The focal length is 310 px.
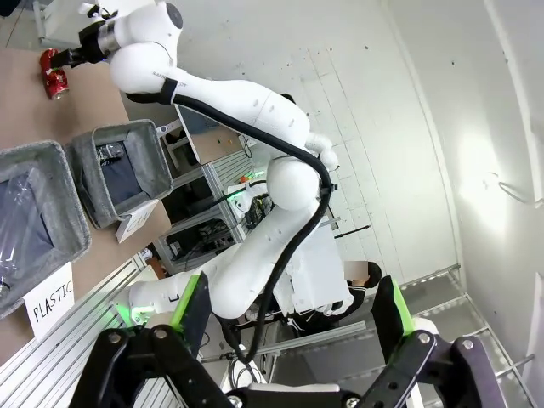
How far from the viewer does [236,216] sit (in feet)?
6.221

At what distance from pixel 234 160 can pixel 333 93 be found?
4.778 ft

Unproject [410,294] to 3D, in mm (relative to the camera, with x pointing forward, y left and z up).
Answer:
(3451, -1714, -1063)

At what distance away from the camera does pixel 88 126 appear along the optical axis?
70.7 cm

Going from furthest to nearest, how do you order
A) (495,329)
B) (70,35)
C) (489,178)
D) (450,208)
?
(450,208)
(495,329)
(489,178)
(70,35)

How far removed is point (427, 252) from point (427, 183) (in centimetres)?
88.5

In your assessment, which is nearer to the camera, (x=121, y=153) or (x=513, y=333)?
(x=121, y=153)

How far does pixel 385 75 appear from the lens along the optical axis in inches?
112.47

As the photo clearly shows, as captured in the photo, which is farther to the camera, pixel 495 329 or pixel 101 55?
pixel 495 329

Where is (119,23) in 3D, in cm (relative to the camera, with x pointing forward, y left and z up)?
(49.4, 31.2, 37.8)

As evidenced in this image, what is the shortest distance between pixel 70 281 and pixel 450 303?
367.0 cm

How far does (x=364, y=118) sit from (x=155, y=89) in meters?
2.927

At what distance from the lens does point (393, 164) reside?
3.166m

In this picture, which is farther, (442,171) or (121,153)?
(442,171)

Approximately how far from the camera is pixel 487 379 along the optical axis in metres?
0.068

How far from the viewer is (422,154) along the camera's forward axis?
3.043 m

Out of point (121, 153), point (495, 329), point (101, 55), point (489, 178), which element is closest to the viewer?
point (101, 55)

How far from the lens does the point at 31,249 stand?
449 mm

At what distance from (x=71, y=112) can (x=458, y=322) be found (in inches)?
143.05

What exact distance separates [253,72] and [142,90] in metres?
2.929

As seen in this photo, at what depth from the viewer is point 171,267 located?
2.044 meters

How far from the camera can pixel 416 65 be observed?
2.698 meters

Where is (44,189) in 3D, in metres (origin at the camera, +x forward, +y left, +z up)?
(0.492, 0.450, 0.038)
